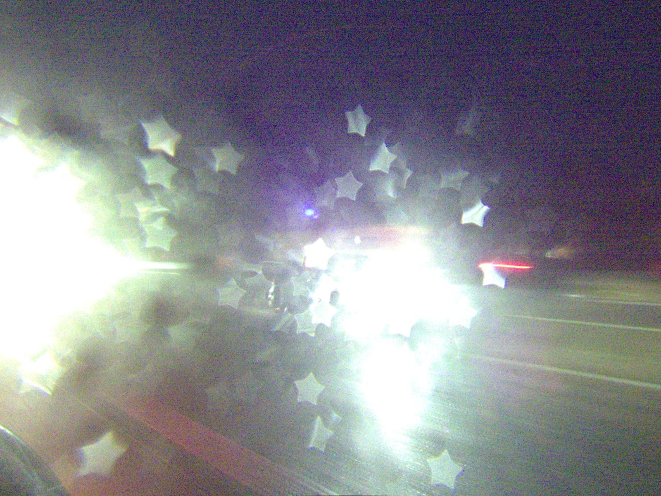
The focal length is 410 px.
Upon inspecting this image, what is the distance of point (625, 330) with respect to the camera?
7.06m

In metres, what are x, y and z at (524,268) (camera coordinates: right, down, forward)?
(7.72, 0.77, 16.04)

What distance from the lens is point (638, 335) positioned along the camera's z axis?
6.61m

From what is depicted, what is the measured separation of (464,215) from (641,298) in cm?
3355

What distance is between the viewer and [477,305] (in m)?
10.6

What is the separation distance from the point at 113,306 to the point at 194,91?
12841 mm

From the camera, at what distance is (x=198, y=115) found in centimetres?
124

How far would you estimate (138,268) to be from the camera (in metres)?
34.5

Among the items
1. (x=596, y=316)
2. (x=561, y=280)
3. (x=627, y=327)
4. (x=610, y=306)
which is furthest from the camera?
(x=561, y=280)

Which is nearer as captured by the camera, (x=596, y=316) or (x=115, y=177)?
(x=115, y=177)

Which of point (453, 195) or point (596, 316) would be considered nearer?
point (596, 316)

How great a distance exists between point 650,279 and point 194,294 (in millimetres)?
14431

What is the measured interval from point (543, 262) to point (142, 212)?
13750 millimetres

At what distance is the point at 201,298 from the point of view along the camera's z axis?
13839mm

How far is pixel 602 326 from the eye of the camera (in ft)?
24.5

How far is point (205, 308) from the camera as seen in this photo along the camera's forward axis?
37.0 ft

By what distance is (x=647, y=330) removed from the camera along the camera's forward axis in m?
7.06

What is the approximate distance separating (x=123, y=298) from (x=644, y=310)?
15.5 m

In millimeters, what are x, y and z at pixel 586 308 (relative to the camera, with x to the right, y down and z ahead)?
(5965, 1383, 9371)

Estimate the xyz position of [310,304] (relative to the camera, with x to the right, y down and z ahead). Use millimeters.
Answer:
(-409, 1175, 8811)

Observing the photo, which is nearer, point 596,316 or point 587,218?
point 596,316

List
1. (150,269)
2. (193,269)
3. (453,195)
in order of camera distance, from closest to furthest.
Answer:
(193,269)
(150,269)
(453,195)

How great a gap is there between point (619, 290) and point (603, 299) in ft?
1.55
